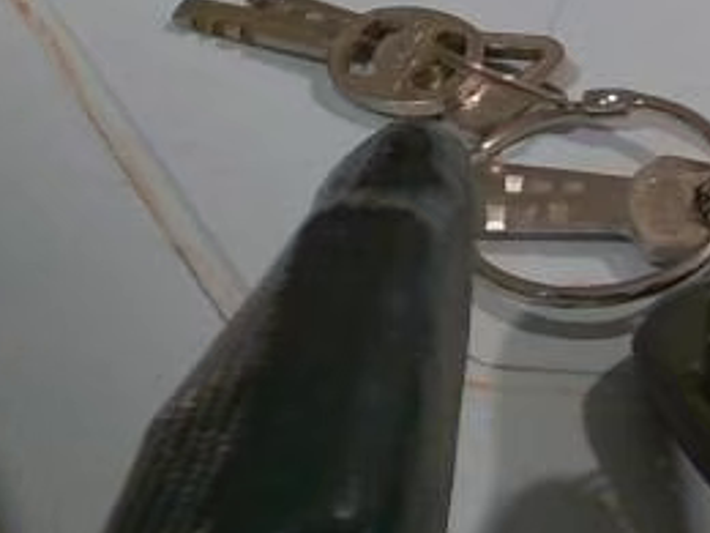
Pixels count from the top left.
Operator: Is the surface at x=686, y=4 or is the surface at x=432, y=146 the farther one from the camera?
Robot: The surface at x=686, y=4
Operator: Calculate the distance from the surface at x=618, y=170 to the surface at x=211, y=34. Round it.
Robot: 3 inches
Operator: If I'm looking through this camera, how far away is the surface at x=211, y=34? Round it.
Robot: 8 inches
Operator: How far is the surface at x=618, y=170 from me, looking through this camera? Round it.
Robot: 6 inches
Operator: What's the camera's distance to the surface at x=126, y=351? Round it.
Robot: 6 inches
Operator: what is distance of the surface at x=623, y=244 to the camera
Round it.
Robot: 6 inches
Operator: Camera distance of the surface at x=708, y=72? Round it.
Robot: 7 inches
Operator: How far is the surface at x=126, y=351 away from the surface at x=708, y=72? Round it.
Robot: 4 inches
